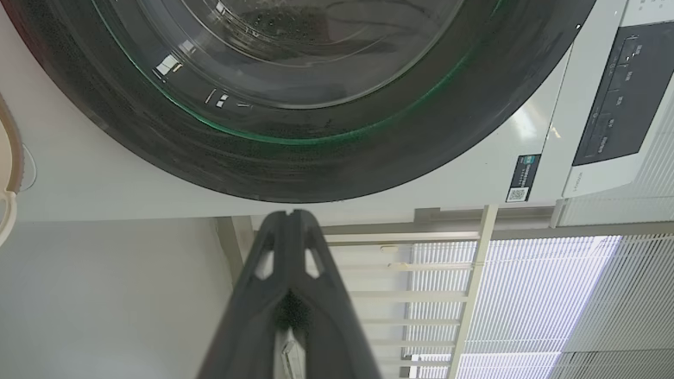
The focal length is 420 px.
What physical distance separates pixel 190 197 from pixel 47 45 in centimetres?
21.9

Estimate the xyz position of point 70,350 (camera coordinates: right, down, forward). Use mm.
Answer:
(-492, 301, 748)

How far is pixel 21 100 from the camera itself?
393 millimetres

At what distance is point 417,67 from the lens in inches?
15.23

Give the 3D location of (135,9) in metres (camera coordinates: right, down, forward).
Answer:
(-0.186, -0.167, 0.359)

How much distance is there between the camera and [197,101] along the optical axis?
0.39 m

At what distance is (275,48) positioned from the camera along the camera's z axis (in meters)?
0.41

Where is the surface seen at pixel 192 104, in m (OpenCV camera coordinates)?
(-0.137, -0.081, 0.387)

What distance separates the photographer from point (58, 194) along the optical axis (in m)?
0.47

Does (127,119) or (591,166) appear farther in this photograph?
(591,166)

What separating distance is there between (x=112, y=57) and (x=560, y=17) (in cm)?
36.8

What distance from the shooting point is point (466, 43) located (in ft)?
1.20

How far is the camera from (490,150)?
0.47 m

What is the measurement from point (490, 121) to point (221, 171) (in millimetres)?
259

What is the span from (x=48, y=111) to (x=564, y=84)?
0.53 metres

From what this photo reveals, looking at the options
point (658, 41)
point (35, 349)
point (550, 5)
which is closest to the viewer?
point (550, 5)

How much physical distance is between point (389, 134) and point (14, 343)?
643 millimetres

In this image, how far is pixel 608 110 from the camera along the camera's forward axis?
46.0cm

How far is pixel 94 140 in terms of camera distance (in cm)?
42.7

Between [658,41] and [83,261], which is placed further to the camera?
[83,261]

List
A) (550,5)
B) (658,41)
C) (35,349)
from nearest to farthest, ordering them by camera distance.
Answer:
(550,5)
(658,41)
(35,349)

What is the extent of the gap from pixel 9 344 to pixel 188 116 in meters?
0.51
